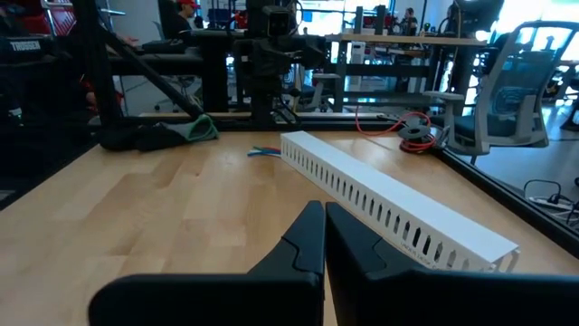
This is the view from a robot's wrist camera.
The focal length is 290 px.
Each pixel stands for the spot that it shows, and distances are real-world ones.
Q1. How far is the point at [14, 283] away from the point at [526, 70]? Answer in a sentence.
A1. The vector from the point at [14, 283] to the point at [526, 70] has a length of 236.1 centimeters.

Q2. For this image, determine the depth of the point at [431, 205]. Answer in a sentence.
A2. The point at [431, 205] appears at a camera distance of 36.0 centimeters.

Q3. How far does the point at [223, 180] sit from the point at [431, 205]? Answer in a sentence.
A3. The distance of the point at [431, 205] from the point at [223, 180] is about 32.4 centimeters.

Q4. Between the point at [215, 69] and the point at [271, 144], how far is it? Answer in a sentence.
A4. Taking depth into account, the point at [271, 144] and the point at [215, 69] are 56.5 centimeters apart.

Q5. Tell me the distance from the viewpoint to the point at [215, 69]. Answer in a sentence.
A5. From the lens, the point at [215, 69] is about 109.4 centimeters away.

